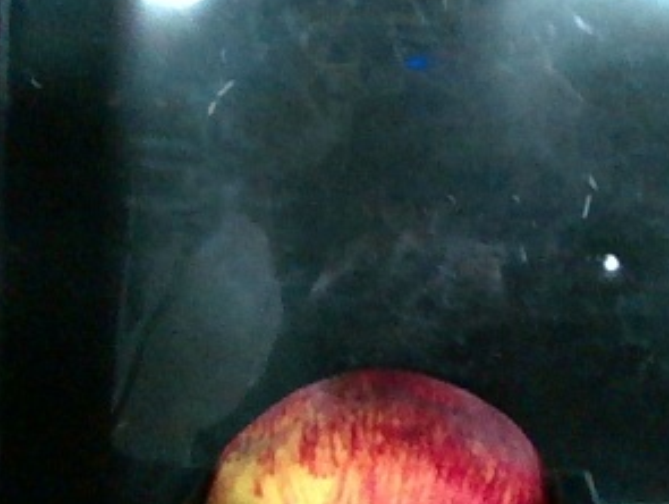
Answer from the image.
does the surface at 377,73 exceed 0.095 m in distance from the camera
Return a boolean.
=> True
